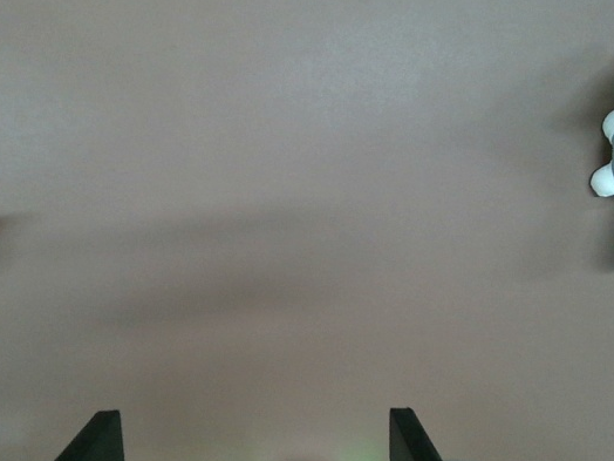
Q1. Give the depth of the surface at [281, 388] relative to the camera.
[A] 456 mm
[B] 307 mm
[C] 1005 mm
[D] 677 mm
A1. D

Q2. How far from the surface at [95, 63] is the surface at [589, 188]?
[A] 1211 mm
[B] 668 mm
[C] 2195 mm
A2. B

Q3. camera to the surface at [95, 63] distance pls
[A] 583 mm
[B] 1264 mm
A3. A

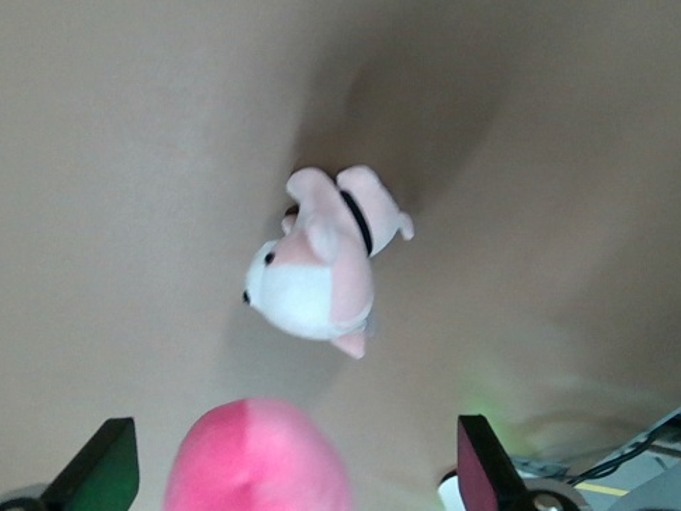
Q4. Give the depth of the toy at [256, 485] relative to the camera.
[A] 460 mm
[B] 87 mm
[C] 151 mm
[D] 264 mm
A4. D

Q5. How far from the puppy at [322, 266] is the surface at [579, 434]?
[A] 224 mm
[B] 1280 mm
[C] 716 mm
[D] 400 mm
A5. C

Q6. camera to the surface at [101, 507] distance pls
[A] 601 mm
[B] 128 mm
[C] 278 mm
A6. B

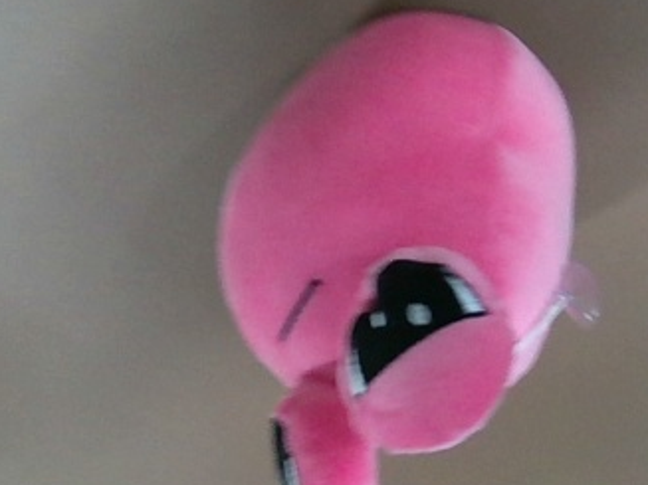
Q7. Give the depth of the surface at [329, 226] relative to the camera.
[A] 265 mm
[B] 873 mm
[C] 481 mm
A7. A

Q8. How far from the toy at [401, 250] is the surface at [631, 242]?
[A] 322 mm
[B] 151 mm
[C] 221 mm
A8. C

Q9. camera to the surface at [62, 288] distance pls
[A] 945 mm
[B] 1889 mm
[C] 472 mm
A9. C

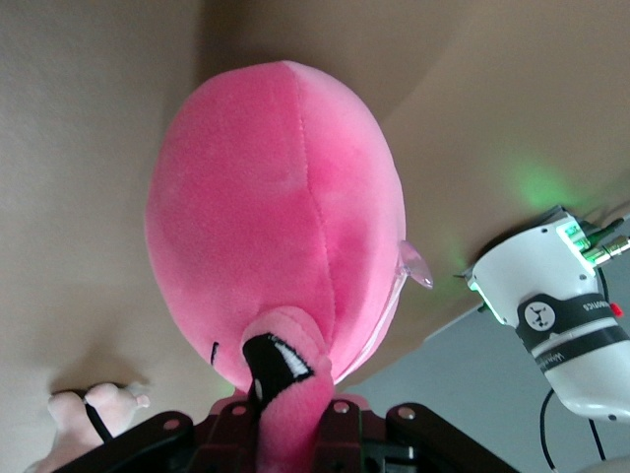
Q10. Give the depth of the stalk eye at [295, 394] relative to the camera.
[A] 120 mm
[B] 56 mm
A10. A

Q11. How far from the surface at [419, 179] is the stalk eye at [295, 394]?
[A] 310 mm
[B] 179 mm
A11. A

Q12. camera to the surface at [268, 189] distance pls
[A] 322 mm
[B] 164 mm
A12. B

